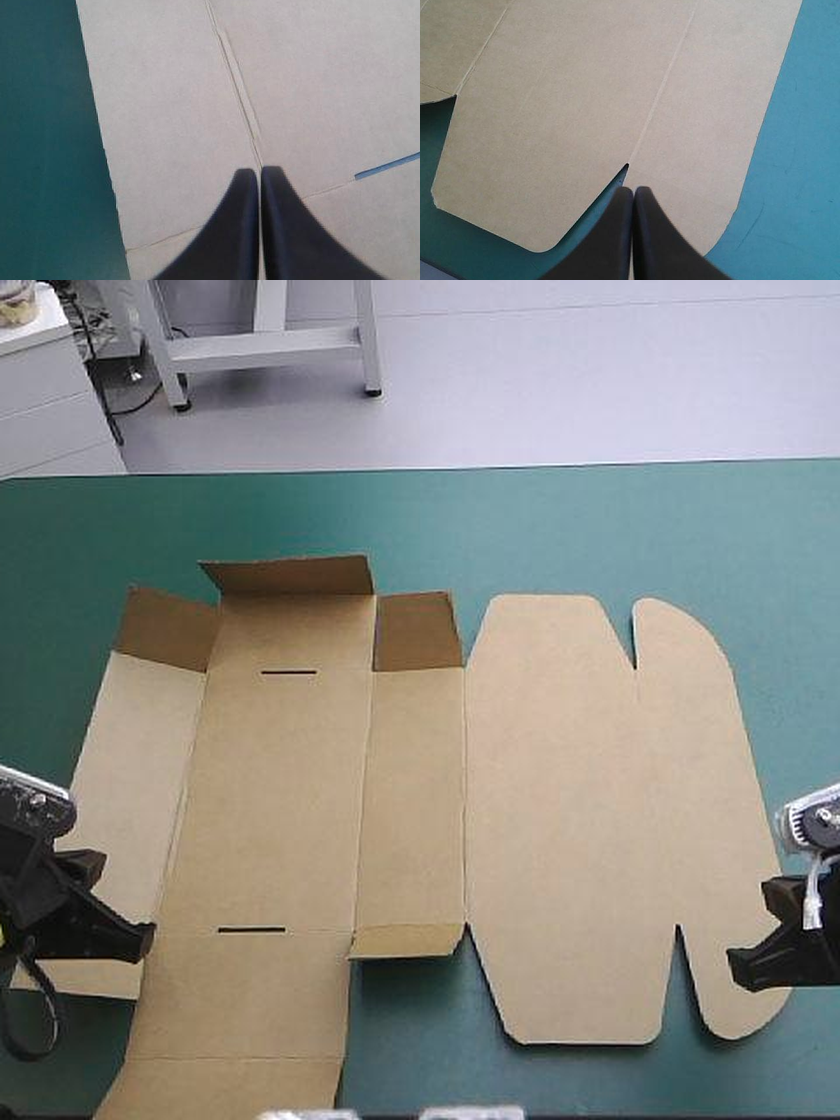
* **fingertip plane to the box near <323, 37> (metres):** 0.20
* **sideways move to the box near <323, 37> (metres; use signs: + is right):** 0.05
